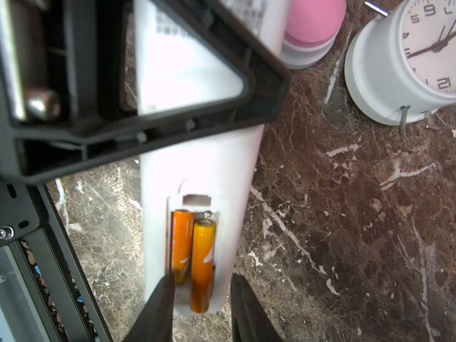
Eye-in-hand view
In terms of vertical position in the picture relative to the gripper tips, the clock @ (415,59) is further up.
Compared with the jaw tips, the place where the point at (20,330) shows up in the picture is lower.
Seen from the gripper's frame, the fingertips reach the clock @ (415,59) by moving 20.0 centimeters right, 9.9 centimeters up and 14.0 centimeters forward.
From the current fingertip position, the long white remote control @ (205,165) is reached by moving 0.3 centimeters right, 5.7 centimeters up and 0.7 centimeters forward.
